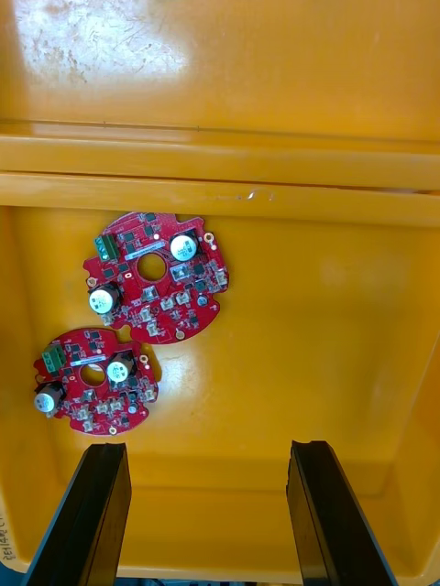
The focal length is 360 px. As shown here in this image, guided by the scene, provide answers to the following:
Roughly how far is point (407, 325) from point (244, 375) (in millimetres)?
125

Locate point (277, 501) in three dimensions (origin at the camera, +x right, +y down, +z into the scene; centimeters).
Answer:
(6.0, 19.8, 32.5)

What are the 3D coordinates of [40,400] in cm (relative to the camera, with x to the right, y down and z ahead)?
(-12.5, 8.5, 26.1)

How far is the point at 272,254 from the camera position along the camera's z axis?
0.240 metres

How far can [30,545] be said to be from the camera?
286 mm

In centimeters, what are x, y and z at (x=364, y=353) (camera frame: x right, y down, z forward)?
(11.5, 5.3, 27.0)

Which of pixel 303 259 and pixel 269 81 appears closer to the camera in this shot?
pixel 269 81

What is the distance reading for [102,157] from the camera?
0.511 ft

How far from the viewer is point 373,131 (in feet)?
0.688

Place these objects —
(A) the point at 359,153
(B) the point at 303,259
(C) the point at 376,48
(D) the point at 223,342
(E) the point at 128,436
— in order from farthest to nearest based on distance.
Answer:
1. (E) the point at 128,436
2. (D) the point at 223,342
3. (B) the point at 303,259
4. (C) the point at 376,48
5. (A) the point at 359,153

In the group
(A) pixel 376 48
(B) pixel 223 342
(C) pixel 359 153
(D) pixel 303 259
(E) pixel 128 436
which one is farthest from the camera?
(E) pixel 128 436

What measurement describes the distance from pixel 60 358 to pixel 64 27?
210 millimetres

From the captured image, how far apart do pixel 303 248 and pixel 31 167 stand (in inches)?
6.47

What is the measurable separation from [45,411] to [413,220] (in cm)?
26.7

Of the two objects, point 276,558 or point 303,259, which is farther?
point 276,558

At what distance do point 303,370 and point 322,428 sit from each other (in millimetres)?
64

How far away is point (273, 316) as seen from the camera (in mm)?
258

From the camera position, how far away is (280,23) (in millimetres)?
189

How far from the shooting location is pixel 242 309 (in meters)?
0.256

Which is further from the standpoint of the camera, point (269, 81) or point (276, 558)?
point (276, 558)

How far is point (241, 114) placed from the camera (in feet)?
0.681

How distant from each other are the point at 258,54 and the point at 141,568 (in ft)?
1.196

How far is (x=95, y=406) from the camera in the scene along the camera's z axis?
27.6cm
